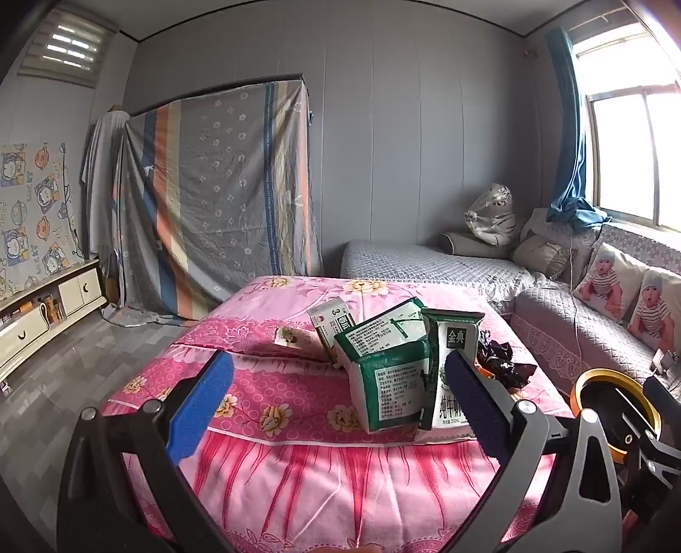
How far apart, point to point, are pixel x=430, y=63 and the green carton seen at x=383, y=379? Reply in plain English.
The estimated distance from the green carton seen at x=383, y=379 to pixel x=430, y=63 is 8.3 feet.
What's the length of the vector from pixel x=397, y=191 to pixel x=535, y=201? Reply in plain English.
distance from pixel x=397, y=191 to pixel x=535, y=201 is roughly 4.8 feet
Tell me whether the green carton seen at x=383, y=379 is closer to the camera than pixel x=283, y=343.
Yep
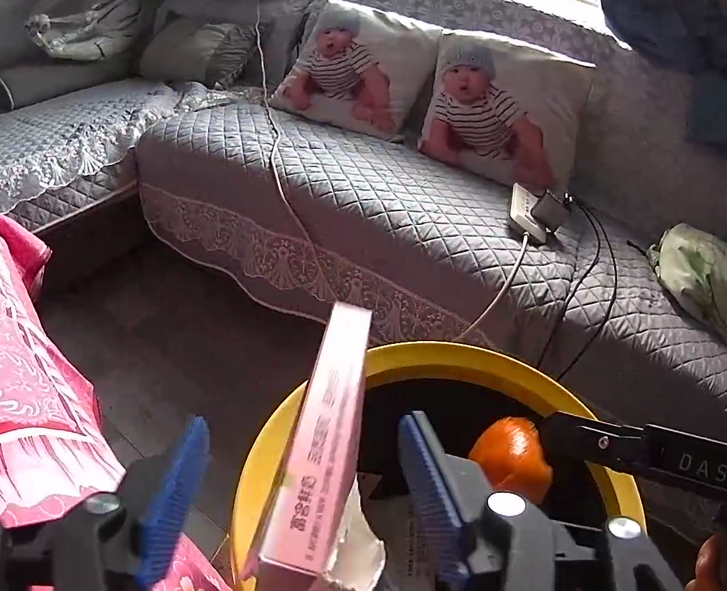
How far apart, point to point, are the yellow-rimmed bin seen at x=261, y=457 and the grey quilted corner sofa seen at x=376, y=207? Reply in plain English.
The estimated distance from the grey quilted corner sofa seen at x=376, y=207 to the yellow-rimmed bin seen at x=261, y=457 is 1.7 feet.
What's the length of the vector from pixel x=313, y=415 to the power strip seen at x=525, y=216? Reply in plain English.
distance from pixel x=313, y=415 to the power strip seen at x=525, y=216 is roughly 2.2 feet
Tell me whether the grey quilted corner sofa seen at x=376, y=207 is closer to the camera than pixel x=313, y=415.
Nope
